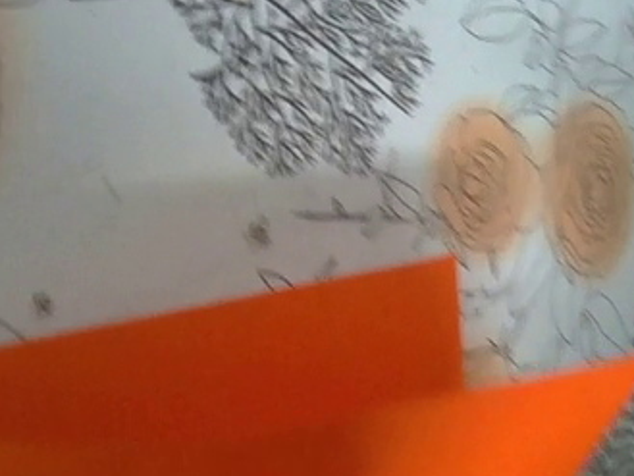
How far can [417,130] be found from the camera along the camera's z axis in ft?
0.424

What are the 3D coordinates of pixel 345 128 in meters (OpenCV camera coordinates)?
(0.005, -0.017, 0.119)

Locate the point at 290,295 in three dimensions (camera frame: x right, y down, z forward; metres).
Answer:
(-0.004, 0.009, 0.112)

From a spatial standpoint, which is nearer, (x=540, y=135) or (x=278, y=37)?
(x=278, y=37)

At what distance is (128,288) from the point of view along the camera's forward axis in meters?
0.096

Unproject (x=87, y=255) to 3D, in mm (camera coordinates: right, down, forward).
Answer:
(-27, 2, 92)

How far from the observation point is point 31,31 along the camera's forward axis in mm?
88

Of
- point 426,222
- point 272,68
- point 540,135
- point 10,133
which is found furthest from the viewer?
point 540,135

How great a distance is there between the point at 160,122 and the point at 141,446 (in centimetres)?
4.0

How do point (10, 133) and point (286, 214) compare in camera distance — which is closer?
point (10, 133)

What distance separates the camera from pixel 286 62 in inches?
4.38

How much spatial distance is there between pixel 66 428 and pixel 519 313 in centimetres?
9.4

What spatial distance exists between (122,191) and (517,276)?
8.5 cm

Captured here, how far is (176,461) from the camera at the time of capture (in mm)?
96

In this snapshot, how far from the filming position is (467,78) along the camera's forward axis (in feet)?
0.452

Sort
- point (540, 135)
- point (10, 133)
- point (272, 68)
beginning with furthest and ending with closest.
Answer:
point (540, 135), point (272, 68), point (10, 133)

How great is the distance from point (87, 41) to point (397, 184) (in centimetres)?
5.4

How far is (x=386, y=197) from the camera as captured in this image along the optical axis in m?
0.125

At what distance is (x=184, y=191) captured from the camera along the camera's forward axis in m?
0.101

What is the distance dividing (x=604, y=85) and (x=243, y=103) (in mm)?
99

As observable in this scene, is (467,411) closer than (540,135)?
Yes

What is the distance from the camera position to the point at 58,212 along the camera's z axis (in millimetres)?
90

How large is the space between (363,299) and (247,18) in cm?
4.5
